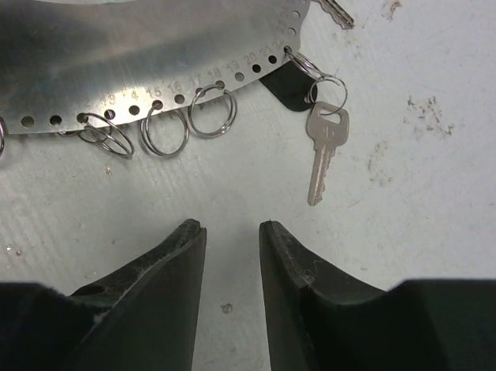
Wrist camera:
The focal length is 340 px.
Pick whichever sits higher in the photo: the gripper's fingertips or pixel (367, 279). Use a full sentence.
The gripper's fingertips are higher in the photo.

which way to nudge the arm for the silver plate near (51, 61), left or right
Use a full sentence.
From the hand's current position, the silver plate near (51, 61) is to the left.

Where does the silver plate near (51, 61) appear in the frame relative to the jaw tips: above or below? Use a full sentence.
The silver plate near (51, 61) appears above the jaw tips in the frame.

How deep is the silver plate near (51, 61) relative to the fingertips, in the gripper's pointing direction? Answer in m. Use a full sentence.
The remaining forward travel before the fingers are even with the silver plate near (51, 61) is 0.044 metres.

